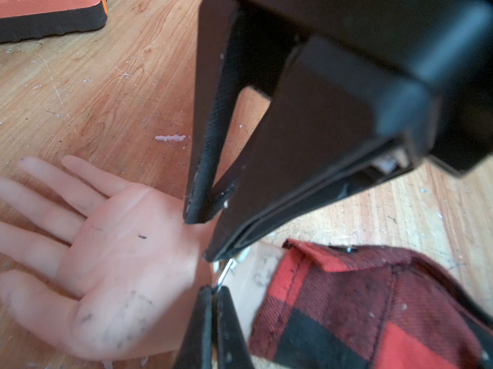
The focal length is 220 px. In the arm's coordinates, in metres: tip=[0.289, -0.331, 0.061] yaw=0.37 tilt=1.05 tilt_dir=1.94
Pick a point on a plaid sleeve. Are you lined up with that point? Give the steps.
Plaid sleeve: pixel (363, 309)
Going straight down, the gripper lands at: (215, 305)
Offset right in the picture ≈ 0.061 m
Offset up in the picture ≈ -0.004 m
Picture right, in the arm's axes = (cos(yaw), sin(yaw)) = (cos(0.37), sin(0.37)) = (0.932, 0.362)
Picture up, in the arm's axes = (-sin(yaw), cos(yaw)) = (-0.362, 0.932)
Move = offset right × picture right + offset up × picture up = 0.061 × (0.932, 0.362) + (-0.004) × (-0.362, 0.932) = (0.058, 0.018) m
Target = tip + move = (0.289, -0.331) + (0.058, 0.018) = (0.347, -0.313) m
Length of the move = √(0.058² + 0.018²) = 0.061 m
Lined up (within 0.02 m)? 0.061 ≥ 0.02, so no
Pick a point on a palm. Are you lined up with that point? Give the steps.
Palm: pixel (131, 271)
Going straight down, the gripper lands at: (215, 305)
Offset right in the picture ≈ -0.042 m
Offset up in the picture ≈ 0.012 m
Picture right, in the arm's axes = (cos(yaw), sin(yaw)) = (cos(0.37), sin(0.37)) = (0.932, 0.362)
Picture up, in the arm's axes = (-sin(yaw), cos(yaw)) = (-0.362, 0.932)
Move = offset right × picture right + offset up × picture up = -0.042 × (0.932, 0.362) + 0.012 × (-0.362, 0.932) = (-0.043, -0.004) m
Target = tip + move = (0.289, -0.331) + (-0.043, -0.004) = (0.246, -0.335) m
Length of the move = √((-0.043)² + (-0.004)²) = 0.043 m
Lined up (within 0.02 m)? 0.043 ≥ 0.02, so no
